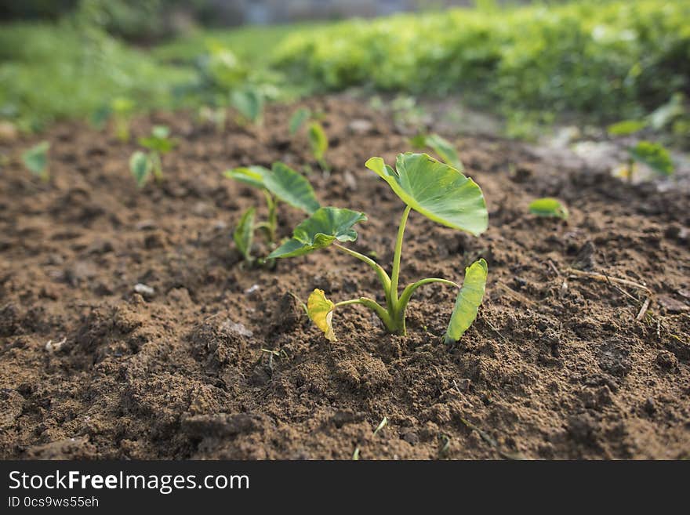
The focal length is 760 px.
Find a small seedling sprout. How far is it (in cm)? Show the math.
Location: (425, 200)
Endpoints: (307, 300), (480, 192)
Span in the image = √((480 − 307)² + (300 − 192)²) = 204 px
Real span ≈ 19.2 cm
Depth = focal length × real span / span in the image = 760 × 19.2 / 204 = 71.5 cm
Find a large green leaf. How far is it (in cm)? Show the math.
Location: (436, 191)
Endpoints: (372, 158), (488, 221)
Span in the image = √((488 − 372)² + (221 − 158)²) = 132 px
Real span ≈ 12.2 cm
Depth = focal length × real span / span in the image = 760 × 12.2 / 132 = 70.2 cm
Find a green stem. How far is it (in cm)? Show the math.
Location: (397, 258)
Endpoints: (390, 307), (404, 206)
Span in the image = √((404 − 390)² + (307 − 206)²) = 102 px
Real span ≈ 10.1 cm
Depth = focal length × real span / span in the image = 760 × 10.1 / 102 = 75.3 cm
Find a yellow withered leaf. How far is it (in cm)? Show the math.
Location: (321, 313)
Endpoints: (314, 290), (332, 341)
Span in the image = √((332 − 314)² + (341 − 290)²) = 54 px
Real span ≈ 5.3 cm
Depth = focal length × real span / span in the image = 760 × 5.3 / 54 = 74.6 cm
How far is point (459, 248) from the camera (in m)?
0.93
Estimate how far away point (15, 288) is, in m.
0.96
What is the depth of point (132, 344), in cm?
82.4
